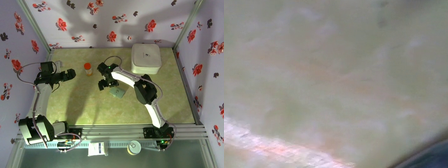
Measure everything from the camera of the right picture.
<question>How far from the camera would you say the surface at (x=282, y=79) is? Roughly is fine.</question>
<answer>11 cm.</answer>
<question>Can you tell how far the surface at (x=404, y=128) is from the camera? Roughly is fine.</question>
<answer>11 cm.</answer>
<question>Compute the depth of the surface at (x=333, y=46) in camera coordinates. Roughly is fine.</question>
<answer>11 cm.</answer>
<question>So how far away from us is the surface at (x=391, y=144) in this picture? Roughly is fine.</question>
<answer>12 cm.</answer>
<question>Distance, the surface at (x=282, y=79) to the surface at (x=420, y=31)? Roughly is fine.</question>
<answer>6 cm.</answer>
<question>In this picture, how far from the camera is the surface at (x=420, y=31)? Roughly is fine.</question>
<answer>10 cm.</answer>
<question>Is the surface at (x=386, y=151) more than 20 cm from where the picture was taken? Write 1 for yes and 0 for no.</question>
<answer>0</answer>
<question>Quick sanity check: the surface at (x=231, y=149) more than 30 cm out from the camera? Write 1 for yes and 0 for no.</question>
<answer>0</answer>
